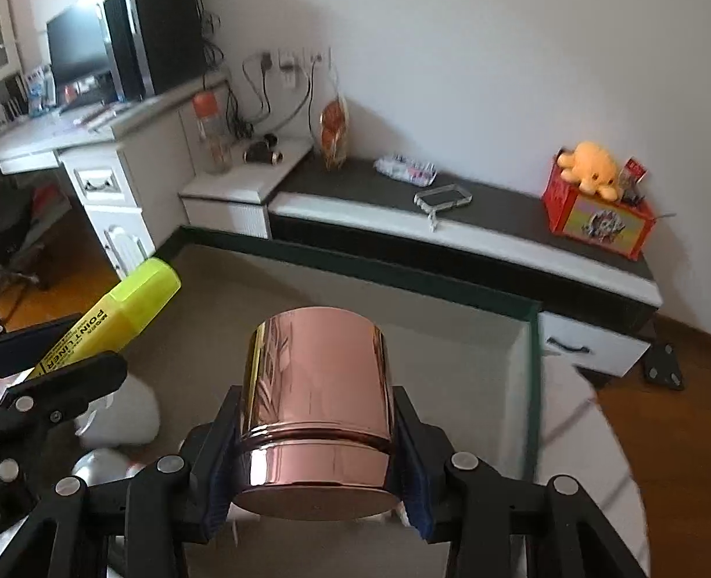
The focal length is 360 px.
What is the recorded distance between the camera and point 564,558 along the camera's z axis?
1.76 inches

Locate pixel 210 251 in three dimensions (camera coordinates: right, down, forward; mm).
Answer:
(-116, -31, 273)

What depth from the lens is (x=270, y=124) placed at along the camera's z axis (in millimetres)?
1127

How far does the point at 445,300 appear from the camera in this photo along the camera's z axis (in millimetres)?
240

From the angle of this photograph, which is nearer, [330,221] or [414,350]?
[414,350]

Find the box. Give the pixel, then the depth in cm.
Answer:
[532,373], 19.3 cm

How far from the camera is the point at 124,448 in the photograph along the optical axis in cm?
17.8

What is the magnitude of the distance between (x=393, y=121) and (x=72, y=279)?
60.56 inches

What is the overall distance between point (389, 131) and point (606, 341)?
0.926m

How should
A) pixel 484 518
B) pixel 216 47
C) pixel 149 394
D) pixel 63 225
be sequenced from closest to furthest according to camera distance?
pixel 484 518 → pixel 149 394 → pixel 216 47 → pixel 63 225

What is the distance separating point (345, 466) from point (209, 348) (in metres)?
0.201

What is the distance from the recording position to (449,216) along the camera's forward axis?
931mm

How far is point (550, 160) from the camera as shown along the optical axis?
3.162ft

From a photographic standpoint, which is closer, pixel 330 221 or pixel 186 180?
pixel 330 221

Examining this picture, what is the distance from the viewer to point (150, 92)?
2.572 ft

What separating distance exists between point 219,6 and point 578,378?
1318 millimetres

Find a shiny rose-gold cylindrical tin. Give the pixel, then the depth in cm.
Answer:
(316, 419), 8.1 cm

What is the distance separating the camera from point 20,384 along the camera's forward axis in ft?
0.246

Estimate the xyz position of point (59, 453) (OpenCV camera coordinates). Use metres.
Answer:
(-0.180, 0.101, 0.147)
